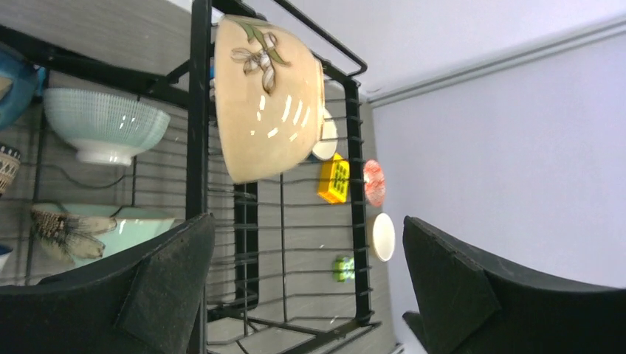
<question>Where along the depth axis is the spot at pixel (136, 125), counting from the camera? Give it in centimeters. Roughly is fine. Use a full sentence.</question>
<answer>Relative to the camera, the spot at pixel (136, 125) sits at a depth of 30 centimeters.</answer>
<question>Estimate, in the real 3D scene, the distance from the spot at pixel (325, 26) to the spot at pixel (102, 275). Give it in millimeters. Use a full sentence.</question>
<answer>In the real scene, the spot at pixel (325, 26) and the spot at pixel (102, 275) are separated by 630 millimeters, point to point.</answer>
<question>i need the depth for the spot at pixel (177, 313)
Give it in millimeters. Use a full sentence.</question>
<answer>The spot at pixel (177, 313) sits 107 millimeters from the camera.</answer>
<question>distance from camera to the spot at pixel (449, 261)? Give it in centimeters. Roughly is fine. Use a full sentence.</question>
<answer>The spot at pixel (449, 261) lies at roughly 10 centimeters from the camera.</answer>
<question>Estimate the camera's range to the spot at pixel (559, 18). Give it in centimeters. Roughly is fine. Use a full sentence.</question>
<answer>Measured from the camera, the spot at pixel (559, 18) is 64 centimeters away.</answer>
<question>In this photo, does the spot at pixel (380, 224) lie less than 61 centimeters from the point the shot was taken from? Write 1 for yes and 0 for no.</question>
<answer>0</answer>
